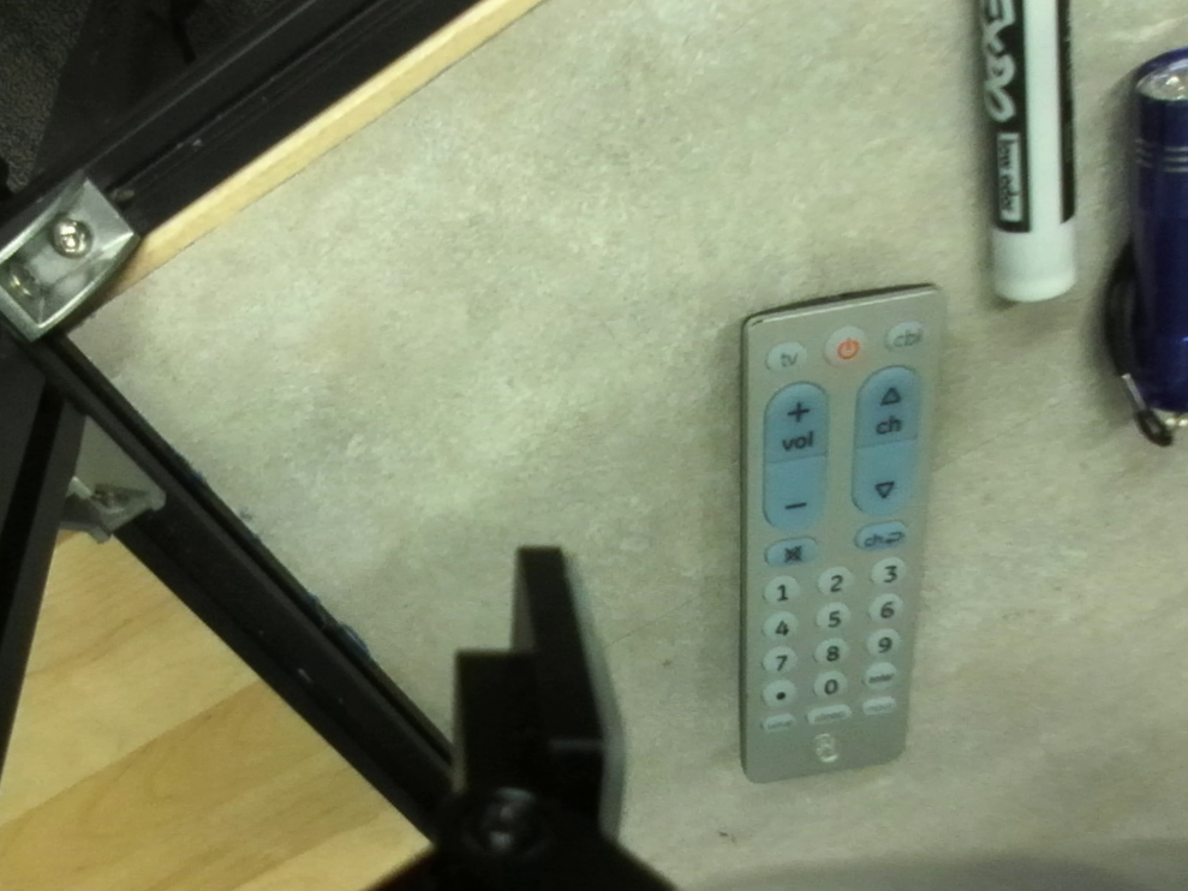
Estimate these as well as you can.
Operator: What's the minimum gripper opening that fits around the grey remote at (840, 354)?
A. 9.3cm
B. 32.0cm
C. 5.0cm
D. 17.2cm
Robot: C
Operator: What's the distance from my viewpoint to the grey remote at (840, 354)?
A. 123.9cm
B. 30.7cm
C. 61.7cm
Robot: B
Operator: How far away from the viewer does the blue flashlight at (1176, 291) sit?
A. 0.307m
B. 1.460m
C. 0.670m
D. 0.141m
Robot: A
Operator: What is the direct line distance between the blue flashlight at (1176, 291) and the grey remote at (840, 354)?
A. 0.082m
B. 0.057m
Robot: A
